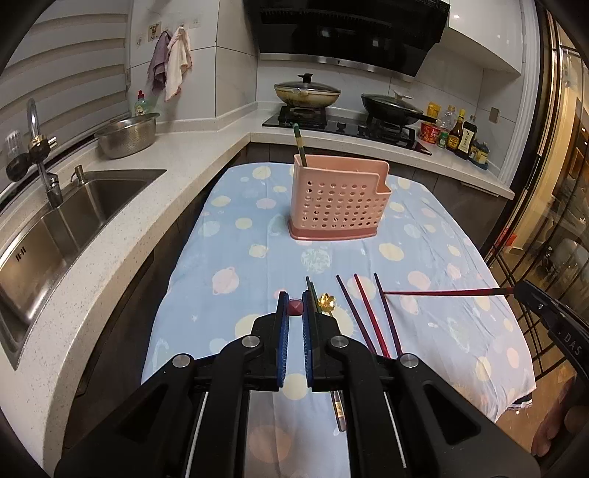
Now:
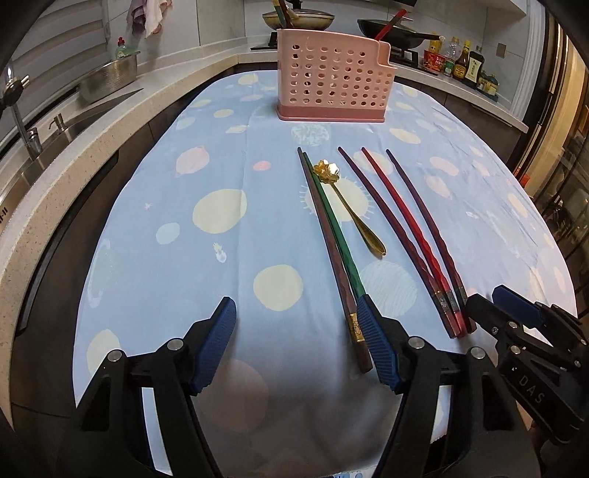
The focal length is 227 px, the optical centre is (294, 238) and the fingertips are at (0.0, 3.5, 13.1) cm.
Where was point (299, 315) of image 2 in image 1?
[306, 402]
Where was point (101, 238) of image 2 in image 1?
[153, 335]
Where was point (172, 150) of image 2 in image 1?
[205, 262]
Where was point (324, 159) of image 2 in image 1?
[326, 293]
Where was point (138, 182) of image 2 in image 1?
[182, 291]
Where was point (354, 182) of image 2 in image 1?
[345, 310]
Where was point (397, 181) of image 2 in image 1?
[377, 305]
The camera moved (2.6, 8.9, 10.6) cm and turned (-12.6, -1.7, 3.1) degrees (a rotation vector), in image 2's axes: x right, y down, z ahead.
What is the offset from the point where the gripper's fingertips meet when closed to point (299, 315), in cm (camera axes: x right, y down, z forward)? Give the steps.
Same point in image 1: (306, 402)
Lens distortion: too large to triangulate
Depth by eye: about 14.2 cm
Right of the camera: about 0.3 cm
Down from the camera: about 5.0 cm
Offset = (right, down, depth) - fingertips = (0.3, 5.0, 14.2) - (0.0, 3.5, 13.1) = (0.3, 1.5, 1.1) cm
Is that point where the fingertips would close? no
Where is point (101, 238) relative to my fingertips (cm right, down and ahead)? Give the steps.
Same point in image 1: (153, 335)
Lens distortion: too large to triangulate
Depth by eye: about 17.4 cm
Right of the camera: about -20.5 cm
Down from the camera: about 0.0 cm
Offset = (right, down, depth) - fingertips = (-20.5, 0.0, 17.4) - (0.0, 3.5, 13.1) = (-20.5, -3.5, 4.3) cm
Is that point where the fingertips would close? no
